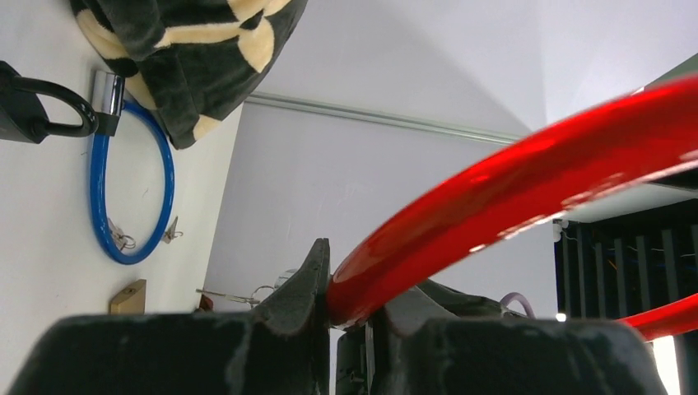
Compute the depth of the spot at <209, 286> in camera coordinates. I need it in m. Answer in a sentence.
Relative to the camera, the spot at <209, 286> sits at a depth of 0.874 meters.
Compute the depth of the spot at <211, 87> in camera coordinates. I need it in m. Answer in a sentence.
Relative to the camera, the spot at <211, 87> sits at a depth of 0.396 meters.
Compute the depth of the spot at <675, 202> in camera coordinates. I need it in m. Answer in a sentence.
Relative to the camera, the spot at <675, 202> sits at a depth of 1.823 meters.
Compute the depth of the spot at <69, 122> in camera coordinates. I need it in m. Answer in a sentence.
Relative to the camera, the spot at <69, 122> sits at a depth of 0.316 meters.
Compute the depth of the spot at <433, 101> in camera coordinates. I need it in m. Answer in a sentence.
Relative to the camera, the spot at <433, 101> sits at a depth of 0.956 meters.
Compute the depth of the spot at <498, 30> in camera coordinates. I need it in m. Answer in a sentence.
Relative to the camera, the spot at <498, 30> sits at a depth of 0.698 meters.
